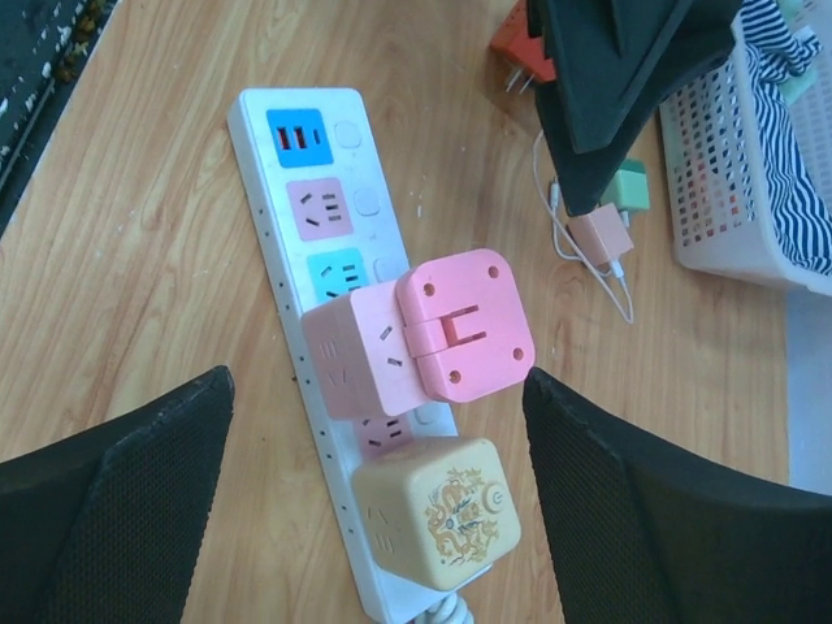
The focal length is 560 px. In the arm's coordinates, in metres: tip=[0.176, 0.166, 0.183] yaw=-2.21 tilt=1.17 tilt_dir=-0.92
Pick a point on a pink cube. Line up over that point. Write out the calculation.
Pink cube: pixel (417, 332)
Going straight down, the gripper lands at: (201, 405)
Offset right in the image ≈ 0.064 m
Offset up in the image ≈ 0.030 m
Image right, in the arm's axes = (cos(yaw), sin(yaw)) = (cos(-2.21), sin(-2.21)) = (-0.597, -0.803)
Image up, in the arm's axes = (-sin(yaw), cos(yaw)) = (0.803, -0.597)
Move = offset right × image right + offset up × image up = 0.064 × (-0.597, -0.803) + 0.030 × (0.803, -0.597) = (-0.014, -0.069) m
Target = tip + move = (0.176, 0.166) + (-0.014, -0.069) = (0.162, 0.097) m
Length of the move = √((-0.014)² + (-0.069)²) = 0.070 m
Lined up to begin with (within 0.02 m)? 0.070 ≥ 0.02, so no
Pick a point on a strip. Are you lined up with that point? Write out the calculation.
Strip: pixel (300, 182)
Going straight down, the gripper lands at: (201, 405)
Offset right in the image ≈ 0.036 m
Offset up in the image ≈ 0.121 m
Image right, in the arm's axes = (cos(yaw), sin(yaw)) = (cos(-2.21), sin(-2.21)) = (-0.597, -0.803)
Image up, in the arm's axes = (-sin(yaw), cos(yaw)) = (0.803, -0.597)
Move = offset right × image right + offset up × image up = 0.036 × (-0.597, -0.803) + 0.121 × (0.803, -0.597) = (0.076, -0.101) m
Target = tip + move = (0.176, 0.166) + (0.076, -0.101) = (0.252, 0.065) m
Length of the move = √(0.076² + (-0.101)²) = 0.126 m
Lined up (within 0.02 m)? 0.126 ≥ 0.02, so no
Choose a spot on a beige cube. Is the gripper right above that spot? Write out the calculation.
Beige cube: pixel (437, 514)
Going straight down, the gripper lands at: (201, 405)
Offset right in the image ≈ 0.082 m
Offset up in the image ≈ -0.049 m
Image right, in the arm's axes = (cos(yaw), sin(yaw)) = (cos(-2.21), sin(-2.21)) = (-0.597, -0.803)
Image up, in the arm's axes = (-sin(yaw), cos(yaw)) = (0.803, -0.597)
Move = offset right × image right + offset up × image up = 0.082 × (-0.597, -0.803) + (-0.049) × (0.803, -0.597) = (-0.088, -0.037) m
Target = tip + move = (0.176, 0.166) + (-0.088, -0.037) = (0.088, 0.129) m
Length of the move = √((-0.088)² + (-0.037)²) = 0.095 m
Lined up (within 0.02 m)? 0.095 ≥ 0.02, so no
